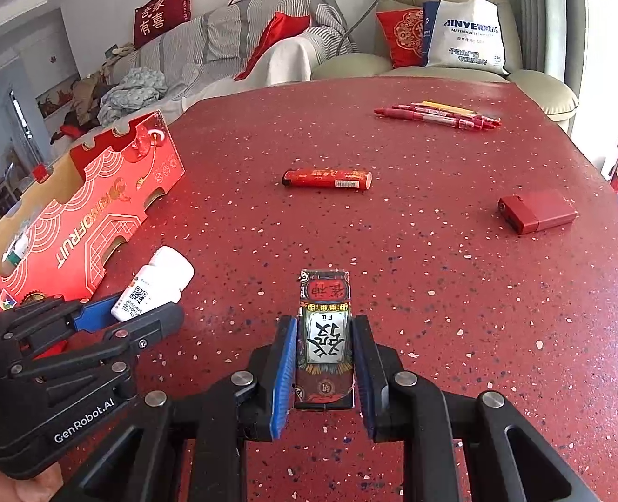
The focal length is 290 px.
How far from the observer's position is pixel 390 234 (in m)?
0.189

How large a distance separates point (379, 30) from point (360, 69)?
51.8 cm

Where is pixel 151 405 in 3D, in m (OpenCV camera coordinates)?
(-0.045, 0.043, 0.063)

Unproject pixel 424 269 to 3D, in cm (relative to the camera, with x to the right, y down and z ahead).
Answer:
(6.9, 1.1, 16.3)

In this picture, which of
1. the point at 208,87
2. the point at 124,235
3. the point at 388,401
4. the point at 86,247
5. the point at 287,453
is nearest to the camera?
the point at 388,401

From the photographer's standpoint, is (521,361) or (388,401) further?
(521,361)

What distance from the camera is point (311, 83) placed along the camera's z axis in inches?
21.02

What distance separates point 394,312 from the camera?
148 millimetres

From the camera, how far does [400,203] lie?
0.691ft

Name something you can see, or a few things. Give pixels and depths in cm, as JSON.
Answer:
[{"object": "small patterned card box", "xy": [325, 332], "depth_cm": 11.8}, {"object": "red lighter", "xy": [328, 179], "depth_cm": 23.4}, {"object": "dark red small box", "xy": [537, 211], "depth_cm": 16.0}]

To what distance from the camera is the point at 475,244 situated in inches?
6.57

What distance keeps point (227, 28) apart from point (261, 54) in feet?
2.297

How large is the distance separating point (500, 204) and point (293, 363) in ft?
0.607

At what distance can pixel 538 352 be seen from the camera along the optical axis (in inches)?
4.25

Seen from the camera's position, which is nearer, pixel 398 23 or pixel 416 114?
pixel 416 114

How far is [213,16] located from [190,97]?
79.6cm

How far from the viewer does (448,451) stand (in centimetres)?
4.6

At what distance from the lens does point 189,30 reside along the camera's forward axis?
57.61 inches
